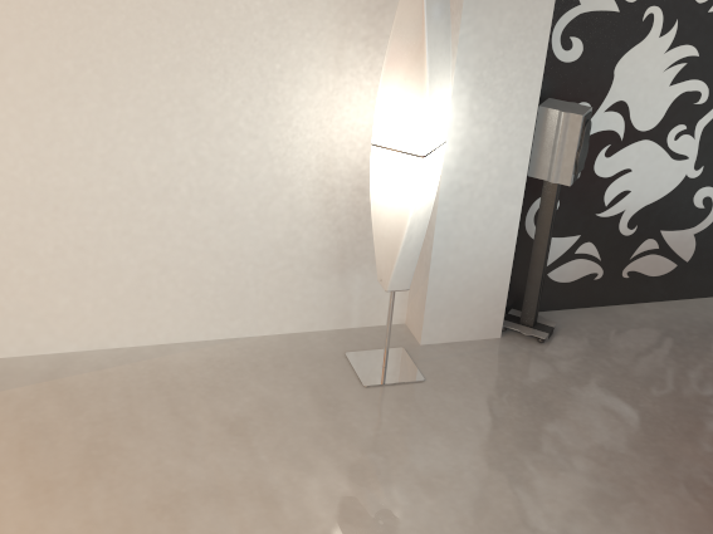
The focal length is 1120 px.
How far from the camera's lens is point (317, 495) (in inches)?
161

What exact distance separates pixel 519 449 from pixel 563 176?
121 centimetres

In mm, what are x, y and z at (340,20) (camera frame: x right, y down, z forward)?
(-67, -998, 4507)

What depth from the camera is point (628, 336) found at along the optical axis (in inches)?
211

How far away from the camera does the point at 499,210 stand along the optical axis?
4927 millimetres

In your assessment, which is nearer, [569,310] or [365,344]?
[365,344]

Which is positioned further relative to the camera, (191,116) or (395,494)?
(191,116)

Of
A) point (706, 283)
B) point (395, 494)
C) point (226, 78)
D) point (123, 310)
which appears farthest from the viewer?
point (706, 283)

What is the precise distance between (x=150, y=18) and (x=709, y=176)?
281 cm

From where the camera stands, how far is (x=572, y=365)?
16.7ft

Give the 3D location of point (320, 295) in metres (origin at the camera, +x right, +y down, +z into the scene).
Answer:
(-0.17, 0.13, 5.08)

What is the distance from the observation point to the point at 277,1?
4392mm

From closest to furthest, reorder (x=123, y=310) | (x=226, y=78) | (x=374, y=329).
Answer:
(x=226, y=78) → (x=123, y=310) → (x=374, y=329)

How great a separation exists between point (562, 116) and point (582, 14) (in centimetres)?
46

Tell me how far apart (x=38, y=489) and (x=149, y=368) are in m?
0.90

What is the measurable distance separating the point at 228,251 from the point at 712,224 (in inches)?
95.7

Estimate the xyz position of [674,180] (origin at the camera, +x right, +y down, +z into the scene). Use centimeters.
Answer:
(151, -41, 540)

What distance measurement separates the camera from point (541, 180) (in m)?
5.16

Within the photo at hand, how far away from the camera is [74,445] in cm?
422

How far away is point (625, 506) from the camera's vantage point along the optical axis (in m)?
4.20

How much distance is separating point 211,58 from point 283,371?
137 centimetres

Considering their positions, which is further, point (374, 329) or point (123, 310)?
point (374, 329)

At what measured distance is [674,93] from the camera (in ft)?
17.0
